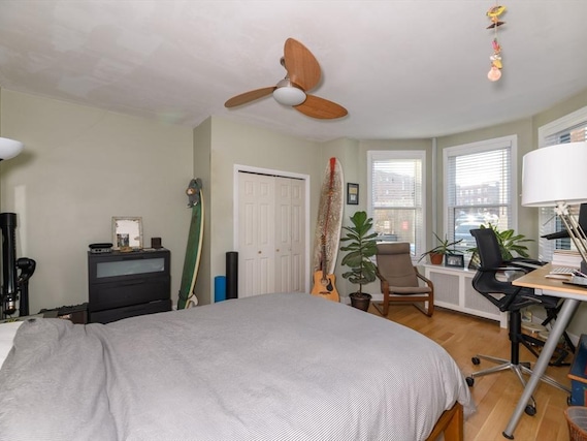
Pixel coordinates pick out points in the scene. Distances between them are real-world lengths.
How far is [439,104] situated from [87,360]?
3498 millimetres

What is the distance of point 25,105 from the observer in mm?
2814

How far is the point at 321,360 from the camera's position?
3.81ft

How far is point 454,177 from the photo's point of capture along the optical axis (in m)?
3.94

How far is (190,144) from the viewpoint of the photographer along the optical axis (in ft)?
12.4

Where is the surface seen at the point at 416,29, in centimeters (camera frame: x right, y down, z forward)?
(81, -126, 172)

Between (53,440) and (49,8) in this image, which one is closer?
(53,440)

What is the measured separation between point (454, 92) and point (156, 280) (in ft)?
12.2

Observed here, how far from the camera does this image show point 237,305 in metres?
1.96

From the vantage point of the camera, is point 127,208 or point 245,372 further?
point 127,208

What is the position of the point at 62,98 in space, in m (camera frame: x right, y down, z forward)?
(-2.40, -1.27, 2.92)

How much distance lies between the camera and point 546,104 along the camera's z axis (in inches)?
111

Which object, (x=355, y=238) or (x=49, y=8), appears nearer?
(x=49, y=8)

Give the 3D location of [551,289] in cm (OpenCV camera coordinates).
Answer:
(148, 40, 146)

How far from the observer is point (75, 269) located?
10.2 ft

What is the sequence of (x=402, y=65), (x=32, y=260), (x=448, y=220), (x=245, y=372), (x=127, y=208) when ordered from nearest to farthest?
(x=245, y=372)
(x=402, y=65)
(x=32, y=260)
(x=127, y=208)
(x=448, y=220)

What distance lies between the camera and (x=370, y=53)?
6.50 feet

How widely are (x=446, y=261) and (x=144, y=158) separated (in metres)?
4.29

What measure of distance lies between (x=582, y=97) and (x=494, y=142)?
1.00m

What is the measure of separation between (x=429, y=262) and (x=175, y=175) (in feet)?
12.7

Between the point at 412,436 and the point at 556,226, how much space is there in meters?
3.19

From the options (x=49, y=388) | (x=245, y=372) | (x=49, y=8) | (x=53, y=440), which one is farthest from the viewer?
(x=49, y=8)

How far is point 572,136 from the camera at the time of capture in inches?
106
